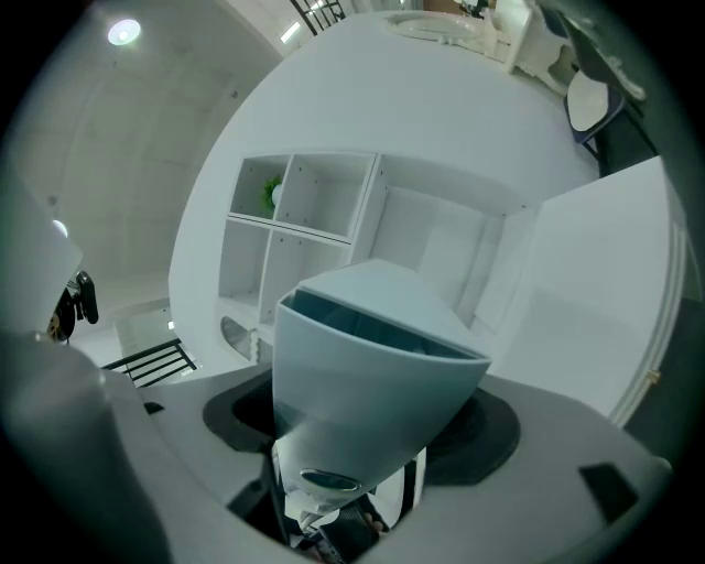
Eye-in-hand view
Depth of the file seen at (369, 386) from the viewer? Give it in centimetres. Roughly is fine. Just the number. 5
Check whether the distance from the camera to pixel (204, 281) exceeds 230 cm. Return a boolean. False
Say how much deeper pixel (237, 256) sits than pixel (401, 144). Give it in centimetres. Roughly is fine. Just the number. 36
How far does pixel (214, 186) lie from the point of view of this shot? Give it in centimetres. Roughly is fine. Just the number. 95
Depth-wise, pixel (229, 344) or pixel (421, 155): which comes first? pixel (421, 155)
